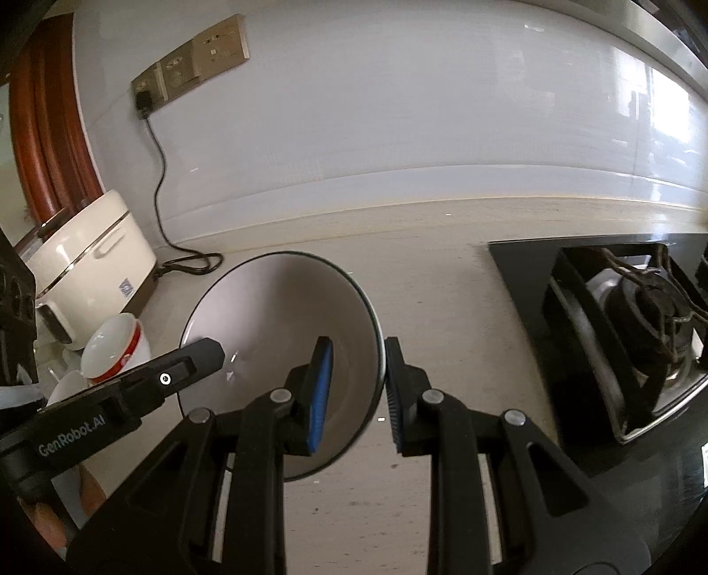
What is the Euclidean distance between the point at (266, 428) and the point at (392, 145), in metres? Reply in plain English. That's roughly 0.354 meters.
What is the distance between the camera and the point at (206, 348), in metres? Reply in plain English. Roughly 0.122 meters.
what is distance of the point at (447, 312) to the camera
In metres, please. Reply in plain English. The depth is 0.266 meters.
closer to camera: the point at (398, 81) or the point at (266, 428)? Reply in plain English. The point at (266, 428) sits closer.
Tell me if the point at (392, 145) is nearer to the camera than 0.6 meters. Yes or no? yes
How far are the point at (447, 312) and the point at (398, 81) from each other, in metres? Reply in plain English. I get 0.284 meters.
